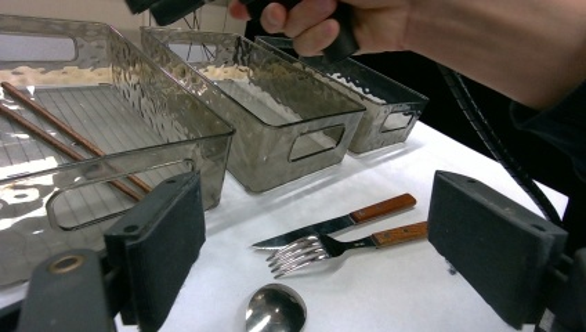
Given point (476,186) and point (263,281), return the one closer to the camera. point (476,186)
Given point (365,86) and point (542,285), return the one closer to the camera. point (542,285)
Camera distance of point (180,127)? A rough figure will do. 28 cm
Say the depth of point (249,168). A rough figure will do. 28 cm
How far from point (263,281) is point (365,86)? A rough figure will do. 42 cm
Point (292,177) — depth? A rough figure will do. 32 cm
